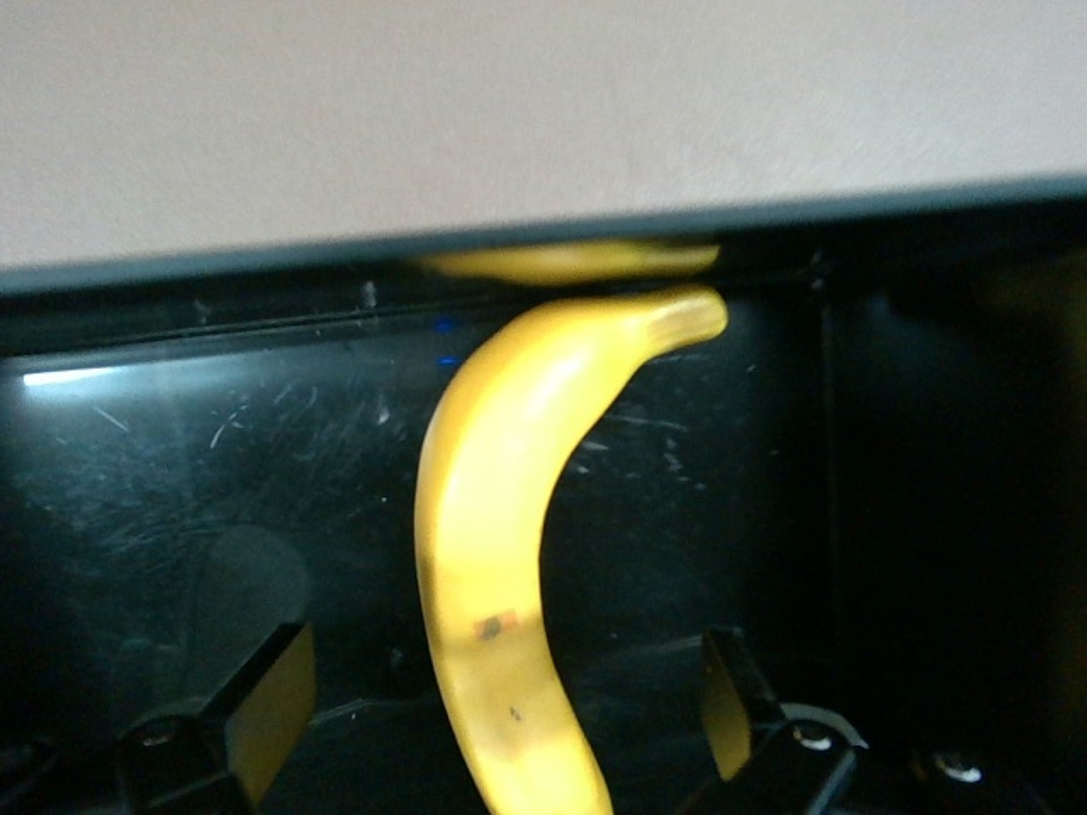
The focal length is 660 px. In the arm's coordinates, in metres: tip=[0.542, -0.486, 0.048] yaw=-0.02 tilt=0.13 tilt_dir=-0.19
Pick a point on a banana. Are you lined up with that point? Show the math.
Banana: pixel (515, 411)
Where the gripper would land: (505, 647)
Error right in the image ≈ 0.005 m
Error up in the image ≈ 0.062 m
Image right, in the arm's axes = (cos(yaw), sin(yaw)) = (cos(-0.02), sin(-0.02)) = (1.000, -0.020)
Image up, in the arm's axes = (-sin(yaw), cos(yaw)) = (0.020, 1.000)
Move = error right * image right + error up * image up = 0.005 * (1.000, -0.020) + 0.062 * (0.020, 1.000) = (0.006, 0.062) m
New position = tip + move = (0.542, -0.486) + (0.006, 0.062) = (0.548, -0.424) m
Distance to move = sqrt(0.006^2 + 0.062^2) = 0.062 m
Lined up (within 0.02 m)? 0.062 >= 0.02, so no
